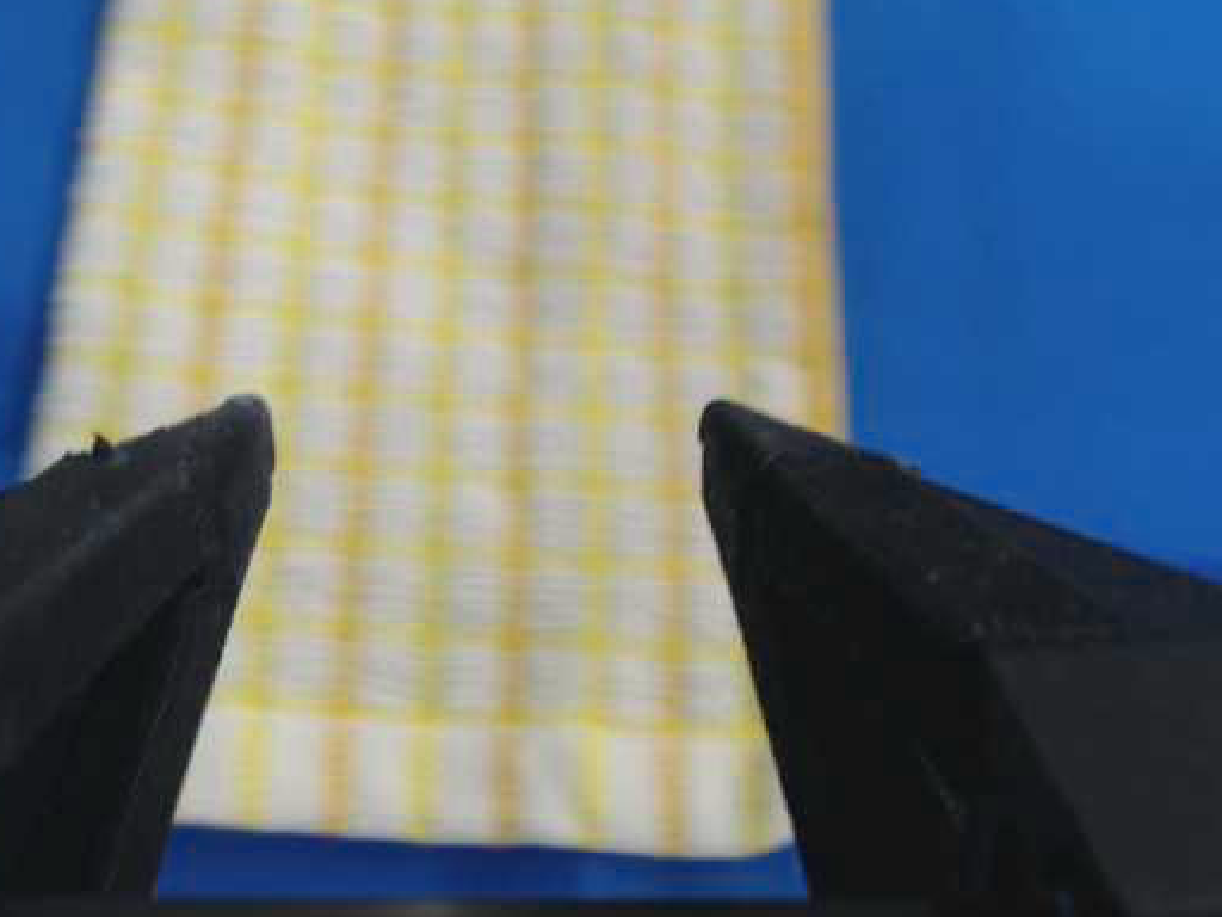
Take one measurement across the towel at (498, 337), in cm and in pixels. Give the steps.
Real size ≈ 13.8 cm
Edges: (51, 337), (836, 337)
Apparent size = 836 − 51 = 785 px
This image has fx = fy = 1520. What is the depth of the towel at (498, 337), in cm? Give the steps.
Depth = focal length × real size ÷ apparent size = 1520 × 13.8 ÷ 785 = 26.7 cm
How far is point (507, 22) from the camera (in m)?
0.29
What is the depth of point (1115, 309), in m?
0.29
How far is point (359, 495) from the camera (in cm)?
25.2
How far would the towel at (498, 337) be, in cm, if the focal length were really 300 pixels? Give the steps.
Depth = focal length × real size ÷ apparent size = 300 × 13.8 ÷ 785 = 5.3 cm
